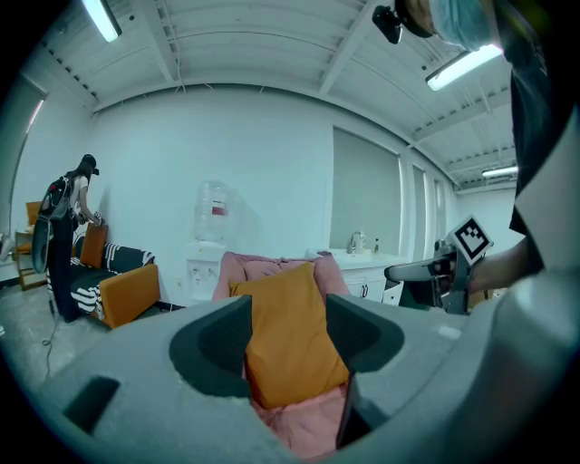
Q1. How much farther than pixel (316, 198) is pixel (379, 125) from the camera?
A1. about 28 centimeters

Q2. Tell me how far into the scene the pillow located at (288, 333) sits, measured from the camera.
A2. about 41 centimeters

Q3. Tell me if pixel (236, 117) is nearer to the camera than 200 centimeters.
A3. yes

Q4. Report the depth value at pixel (255, 214).
A4. about 130 centimeters

